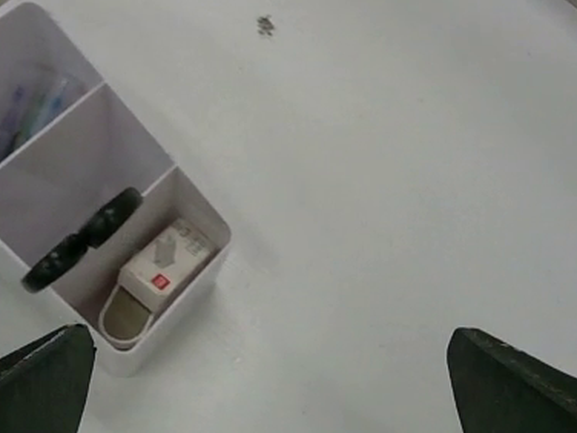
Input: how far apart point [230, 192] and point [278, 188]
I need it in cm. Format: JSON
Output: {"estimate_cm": 3.5}
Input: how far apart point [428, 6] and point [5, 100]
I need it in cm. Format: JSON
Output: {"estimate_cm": 38.1}
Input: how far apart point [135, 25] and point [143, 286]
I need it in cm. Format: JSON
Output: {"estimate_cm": 23.5}
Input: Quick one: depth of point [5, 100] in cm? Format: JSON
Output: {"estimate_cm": 31.5}
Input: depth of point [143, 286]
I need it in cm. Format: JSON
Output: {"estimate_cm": 32.3}
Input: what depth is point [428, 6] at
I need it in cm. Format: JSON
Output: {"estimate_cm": 55.0}
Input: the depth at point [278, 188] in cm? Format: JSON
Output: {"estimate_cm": 43.3}
